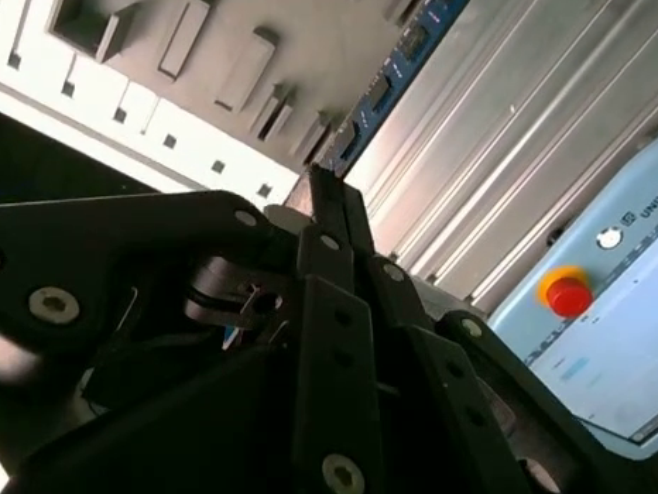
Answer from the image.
The actual distance between the spot at pixel <631, 489> and the spot at pixel <597, 215> is close to 33.8 centimetres.
The spot at pixel <315, 177> sits 15.7 centimetres from the camera.
The spot at pixel <597, 215> sits 40.2 centimetres from the camera.
The spot at pixel <3, 394> and the spot at pixel <562, 233> are 41.9 centimetres apart.
The camera is separated from the spot at pixel <562, 233> by 42.8 centimetres.
The distance between the lens and the spot at pixel <542, 124> is 40.6 centimetres.
Along the camera's viewing axis, the spot at pixel <3, 394> is 6.9 centimetres out.
